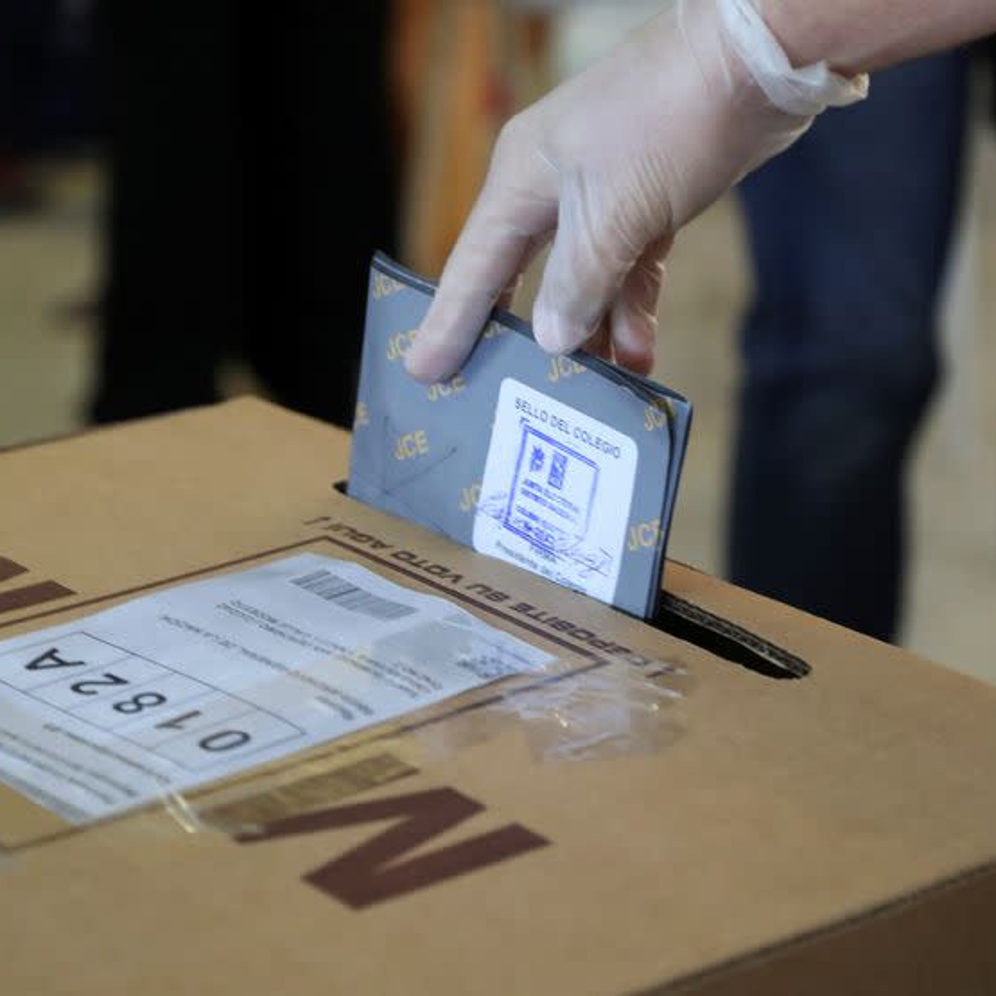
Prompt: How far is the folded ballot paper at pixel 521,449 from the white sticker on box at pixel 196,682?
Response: approximately 17 centimetres

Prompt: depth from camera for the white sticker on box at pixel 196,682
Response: approximately 110 centimetres

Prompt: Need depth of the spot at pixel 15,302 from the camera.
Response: approximately 350 centimetres

